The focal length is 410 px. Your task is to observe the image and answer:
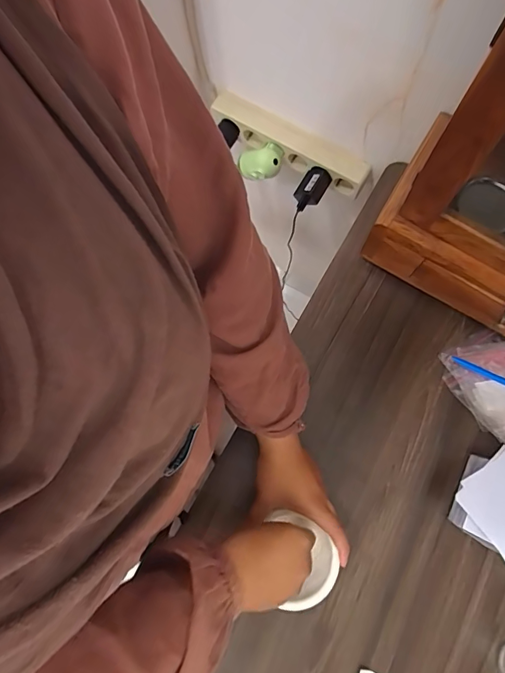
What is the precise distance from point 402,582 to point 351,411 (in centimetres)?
20.5

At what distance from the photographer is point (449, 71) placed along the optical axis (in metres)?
0.438

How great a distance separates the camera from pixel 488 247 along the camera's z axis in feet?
1.353

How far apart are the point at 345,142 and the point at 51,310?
2.060ft

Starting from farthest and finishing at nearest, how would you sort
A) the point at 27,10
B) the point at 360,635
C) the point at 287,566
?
1. the point at 360,635
2. the point at 287,566
3. the point at 27,10

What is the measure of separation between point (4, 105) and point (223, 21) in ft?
1.863

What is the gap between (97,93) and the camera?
167 mm

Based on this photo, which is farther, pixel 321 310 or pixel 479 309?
pixel 321 310

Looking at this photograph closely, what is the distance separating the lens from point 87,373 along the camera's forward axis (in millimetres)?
168

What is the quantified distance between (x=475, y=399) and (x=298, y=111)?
0.511 m

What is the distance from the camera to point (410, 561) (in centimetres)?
48.9

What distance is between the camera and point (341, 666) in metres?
0.464

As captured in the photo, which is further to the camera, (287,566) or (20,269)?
(287,566)

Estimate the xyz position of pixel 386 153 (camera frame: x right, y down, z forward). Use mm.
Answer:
(212, -289, 624)

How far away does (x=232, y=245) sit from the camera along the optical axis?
297 millimetres

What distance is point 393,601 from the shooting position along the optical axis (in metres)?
0.481

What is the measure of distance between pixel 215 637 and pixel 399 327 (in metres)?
0.402

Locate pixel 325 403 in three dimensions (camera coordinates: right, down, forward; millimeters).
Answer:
(99, 88, 548)

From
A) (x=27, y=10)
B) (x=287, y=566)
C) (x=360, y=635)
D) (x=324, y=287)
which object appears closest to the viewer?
(x=27, y=10)

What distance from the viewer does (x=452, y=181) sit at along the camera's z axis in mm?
371

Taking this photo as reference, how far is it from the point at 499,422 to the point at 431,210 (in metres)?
0.281

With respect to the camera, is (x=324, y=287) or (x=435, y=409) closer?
(x=435, y=409)

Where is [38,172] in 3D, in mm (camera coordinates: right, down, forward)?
(-75, -58, 147)
